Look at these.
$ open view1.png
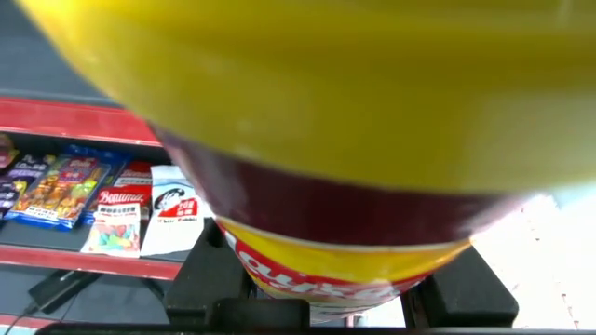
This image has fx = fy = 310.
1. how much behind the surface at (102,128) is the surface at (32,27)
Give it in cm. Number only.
13.3
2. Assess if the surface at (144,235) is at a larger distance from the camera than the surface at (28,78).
yes
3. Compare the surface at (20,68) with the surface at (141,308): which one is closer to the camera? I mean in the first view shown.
surface at (20,68)
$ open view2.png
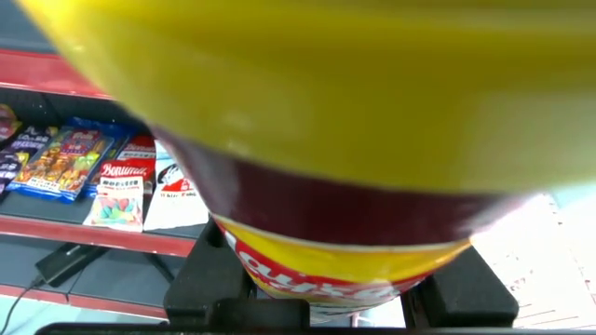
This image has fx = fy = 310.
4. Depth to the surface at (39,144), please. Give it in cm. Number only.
77.3
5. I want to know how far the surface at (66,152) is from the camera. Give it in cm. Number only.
73.6
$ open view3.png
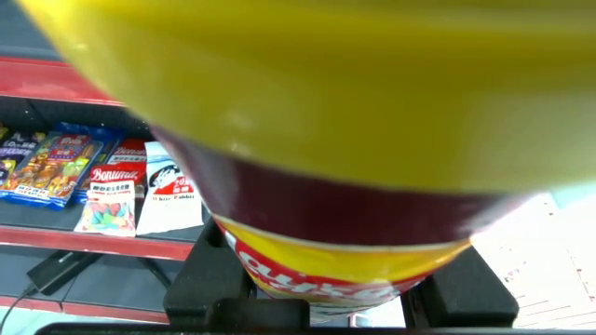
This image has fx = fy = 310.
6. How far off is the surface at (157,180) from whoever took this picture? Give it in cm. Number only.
68.0
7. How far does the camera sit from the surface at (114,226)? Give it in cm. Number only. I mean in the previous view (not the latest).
65.2
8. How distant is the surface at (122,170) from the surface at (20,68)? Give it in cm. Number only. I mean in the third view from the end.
44.2
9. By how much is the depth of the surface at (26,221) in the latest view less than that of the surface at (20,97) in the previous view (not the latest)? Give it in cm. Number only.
13.1
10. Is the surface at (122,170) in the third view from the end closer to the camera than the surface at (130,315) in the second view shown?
yes
